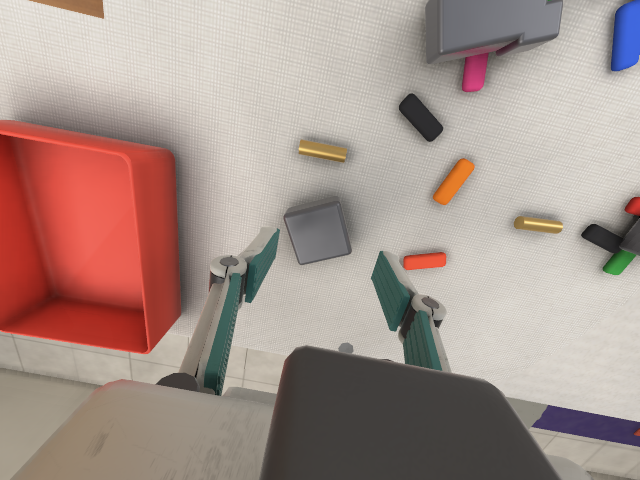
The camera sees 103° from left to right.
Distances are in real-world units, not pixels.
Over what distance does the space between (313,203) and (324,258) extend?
49 millimetres

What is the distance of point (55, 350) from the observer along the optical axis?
4.356 ft

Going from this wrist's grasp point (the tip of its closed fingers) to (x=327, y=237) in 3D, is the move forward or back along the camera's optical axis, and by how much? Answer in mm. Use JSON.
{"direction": "forward", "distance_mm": 42}

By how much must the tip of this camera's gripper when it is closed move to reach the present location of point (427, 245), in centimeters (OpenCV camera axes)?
(9.8, -1.2, 7.0)

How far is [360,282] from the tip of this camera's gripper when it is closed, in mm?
99

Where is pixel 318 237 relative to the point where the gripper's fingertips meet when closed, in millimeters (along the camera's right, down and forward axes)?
(-6, -19, 43)

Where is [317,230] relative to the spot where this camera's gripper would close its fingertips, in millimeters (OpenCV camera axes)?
(-7, -25, 40)

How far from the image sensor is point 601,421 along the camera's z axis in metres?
1.368

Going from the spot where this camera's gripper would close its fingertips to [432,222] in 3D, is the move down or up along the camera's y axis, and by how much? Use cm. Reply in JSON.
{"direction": "up", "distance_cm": 3.3}

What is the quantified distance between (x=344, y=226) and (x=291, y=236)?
4.6 cm

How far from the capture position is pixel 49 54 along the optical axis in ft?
0.635

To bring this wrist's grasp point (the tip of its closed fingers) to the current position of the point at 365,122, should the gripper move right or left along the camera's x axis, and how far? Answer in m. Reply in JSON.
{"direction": "right", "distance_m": 0.032}

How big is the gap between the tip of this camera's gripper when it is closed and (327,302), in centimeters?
11.0

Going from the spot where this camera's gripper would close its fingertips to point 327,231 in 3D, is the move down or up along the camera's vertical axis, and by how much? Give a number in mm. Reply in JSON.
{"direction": "up", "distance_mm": 24}

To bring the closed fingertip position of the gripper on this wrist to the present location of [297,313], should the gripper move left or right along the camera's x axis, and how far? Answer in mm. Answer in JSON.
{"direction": "left", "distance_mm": 29}

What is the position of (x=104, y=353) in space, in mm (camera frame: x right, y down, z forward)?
(-1129, 594, 1324)

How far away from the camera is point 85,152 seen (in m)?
0.216

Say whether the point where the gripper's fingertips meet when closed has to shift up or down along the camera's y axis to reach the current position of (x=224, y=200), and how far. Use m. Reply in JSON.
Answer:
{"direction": "up", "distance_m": 0.053}

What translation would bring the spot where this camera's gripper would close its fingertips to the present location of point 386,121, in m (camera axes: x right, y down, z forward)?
(0.049, -0.112, 0.031)

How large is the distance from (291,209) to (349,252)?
0.063 metres
